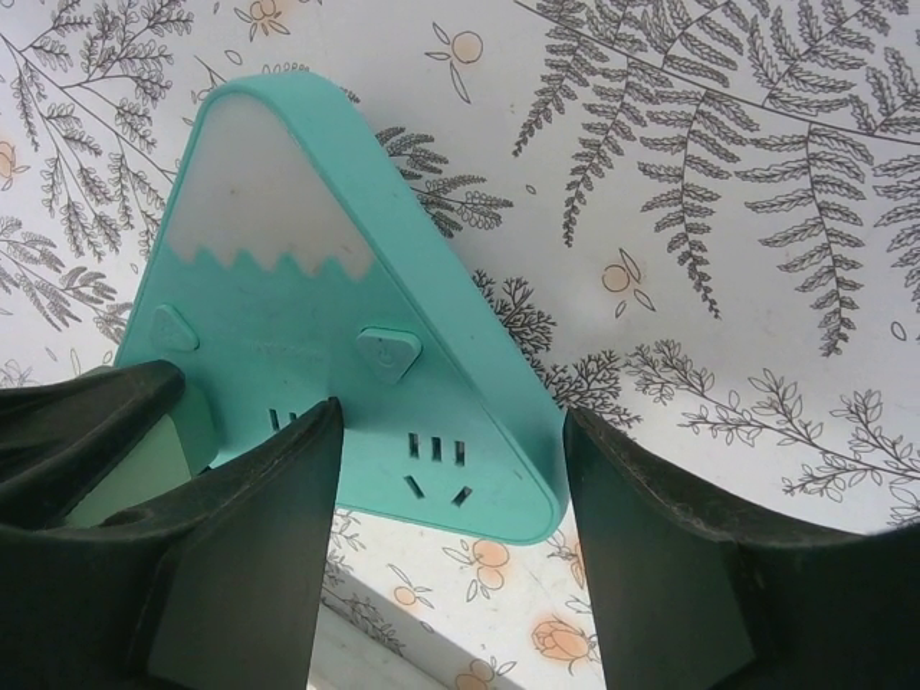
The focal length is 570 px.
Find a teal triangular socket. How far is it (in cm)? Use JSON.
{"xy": [433, 308], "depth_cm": 13.2}
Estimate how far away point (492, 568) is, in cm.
19.4
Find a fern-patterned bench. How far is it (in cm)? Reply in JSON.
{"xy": [748, 216], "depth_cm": 14.0}
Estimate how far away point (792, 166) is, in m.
0.134
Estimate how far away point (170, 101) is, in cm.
18.5
